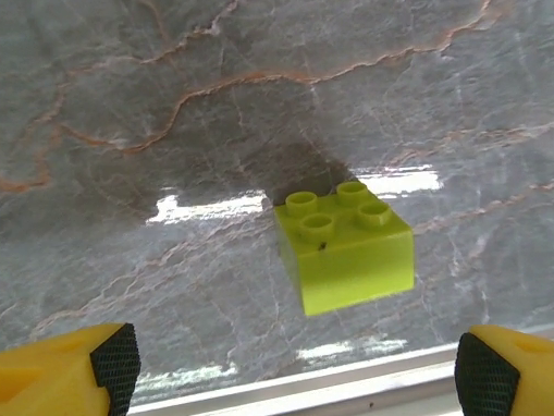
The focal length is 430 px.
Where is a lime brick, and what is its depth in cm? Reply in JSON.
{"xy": [346, 245], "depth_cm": 10.8}
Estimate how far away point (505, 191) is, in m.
0.153
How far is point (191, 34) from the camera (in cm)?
11.1
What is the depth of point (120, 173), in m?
0.120
